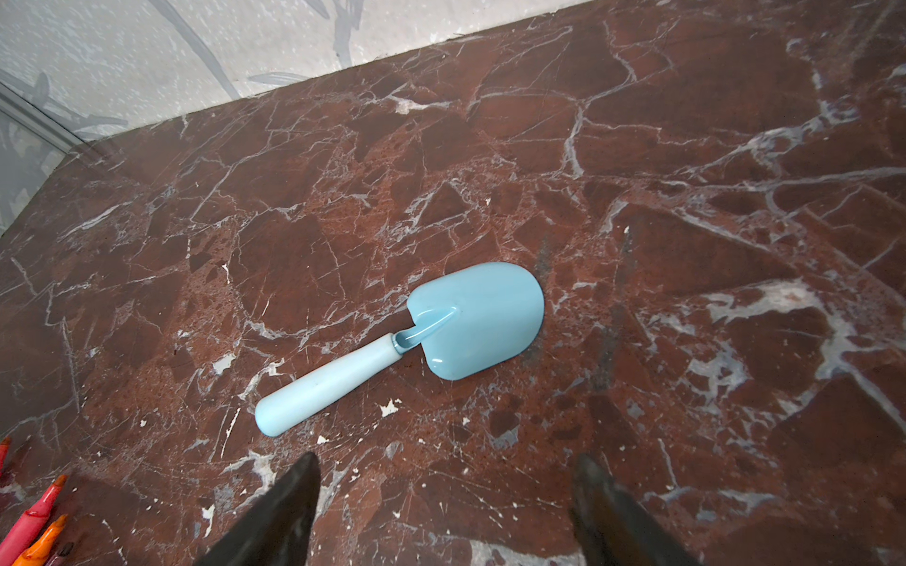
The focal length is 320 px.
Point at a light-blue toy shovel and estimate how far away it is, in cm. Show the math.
Location: (476, 311)
Edges: (256, 405), (541, 291)
Apparent size = sqrt((541 - 256)**2 + (405 - 291)**2) = 307 px
True size ~ 19.9 cm
Distance = focal length * true size / apparent size = 320 * 19.9 / 307 = 20.7 cm
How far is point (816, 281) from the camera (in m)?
0.175
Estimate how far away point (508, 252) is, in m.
0.236
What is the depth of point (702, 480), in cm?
15.3
